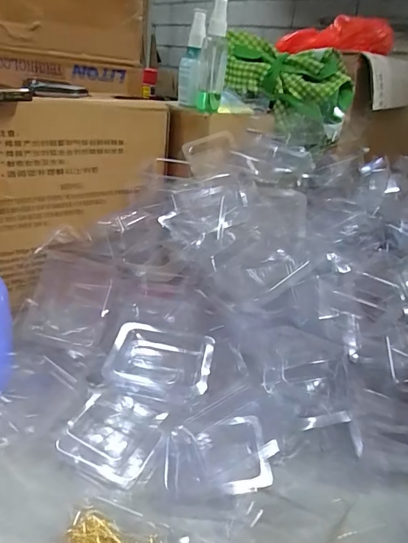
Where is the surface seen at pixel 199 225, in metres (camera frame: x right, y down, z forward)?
(-0.005, -0.057, 0.522)

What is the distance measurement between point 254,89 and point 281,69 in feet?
0.155

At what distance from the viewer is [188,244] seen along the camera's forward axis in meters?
0.524

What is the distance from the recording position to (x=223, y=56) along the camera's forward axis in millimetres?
574

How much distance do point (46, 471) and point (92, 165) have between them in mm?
367

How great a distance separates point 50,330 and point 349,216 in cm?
39.9

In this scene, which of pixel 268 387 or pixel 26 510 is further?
pixel 268 387

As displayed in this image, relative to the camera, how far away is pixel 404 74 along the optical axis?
742 mm

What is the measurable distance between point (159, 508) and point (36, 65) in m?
0.701

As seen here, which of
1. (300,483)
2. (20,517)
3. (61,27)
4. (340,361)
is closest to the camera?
(20,517)

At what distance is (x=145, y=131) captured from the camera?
0.594 metres

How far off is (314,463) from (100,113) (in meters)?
0.481

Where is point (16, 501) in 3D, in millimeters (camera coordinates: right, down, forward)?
(-149, 184, 337)

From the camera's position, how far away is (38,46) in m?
0.697

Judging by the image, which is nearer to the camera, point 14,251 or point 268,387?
point 268,387

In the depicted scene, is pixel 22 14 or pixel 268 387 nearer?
pixel 268 387

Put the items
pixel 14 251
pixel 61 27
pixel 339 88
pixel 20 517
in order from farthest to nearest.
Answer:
pixel 61 27 → pixel 339 88 → pixel 14 251 → pixel 20 517

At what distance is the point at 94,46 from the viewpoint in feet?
2.303

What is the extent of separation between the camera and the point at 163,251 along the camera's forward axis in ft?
1.733

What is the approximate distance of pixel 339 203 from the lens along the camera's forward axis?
1.806ft

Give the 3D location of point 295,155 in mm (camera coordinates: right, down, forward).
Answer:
(123, -156, 565)

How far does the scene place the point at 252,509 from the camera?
34.9cm

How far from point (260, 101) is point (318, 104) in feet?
0.284
